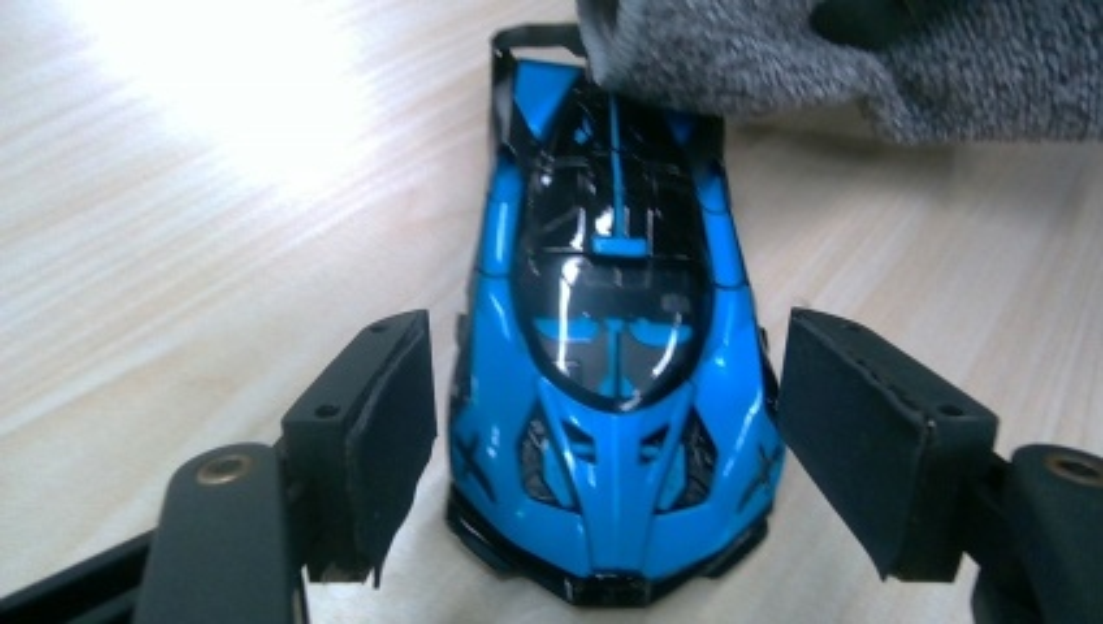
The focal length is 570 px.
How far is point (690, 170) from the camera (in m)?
0.143
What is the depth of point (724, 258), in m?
0.132
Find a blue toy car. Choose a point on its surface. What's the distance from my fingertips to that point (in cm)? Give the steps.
Where the fingertips would meet: pixel (599, 349), depth ≈ 11.4 cm
Blue toy car: pixel (615, 443), depth ≈ 10.9 cm
Forward = object depth - fingertip depth = 10.9 - 11.4 = -0.5 cm
Right of the fingertips ≈ 0.3 cm
Down from the fingertips ≈ 1.8 cm
Straight-line distance = √(forward² + right² + down²) = √((-0.5)² + 0.3² + 1.8²) = 1.9 cm
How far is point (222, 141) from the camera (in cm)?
18.1
